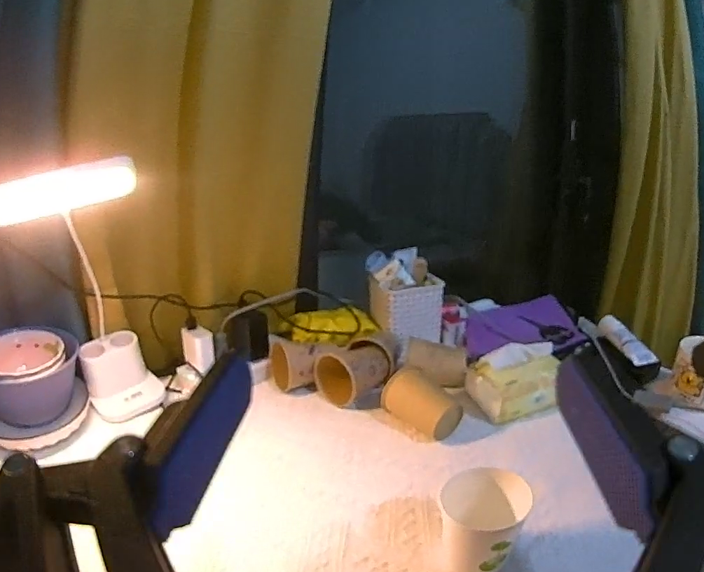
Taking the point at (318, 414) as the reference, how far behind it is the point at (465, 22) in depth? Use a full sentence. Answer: Along the optical axis, the point at (465, 22) lies beyond the point at (318, 414) by 35.4 cm.
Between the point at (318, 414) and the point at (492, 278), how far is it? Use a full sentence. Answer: Between the point at (492, 278) and the point at (318, 414), the distance is 78.5 cm.
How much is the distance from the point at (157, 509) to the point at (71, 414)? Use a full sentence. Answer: The Euclidean distance from the point at (157, 509) to the point at (71, 414) measures 47.8 cm.
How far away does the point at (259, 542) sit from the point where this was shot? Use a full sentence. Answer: The camera's distance to the point at (259, 542) comes out to 32.6 cm.
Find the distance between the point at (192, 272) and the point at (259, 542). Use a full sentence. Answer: Taking depth into account, the point at (192, 272) and the point at (259, 542) are 37.3 cm apart.
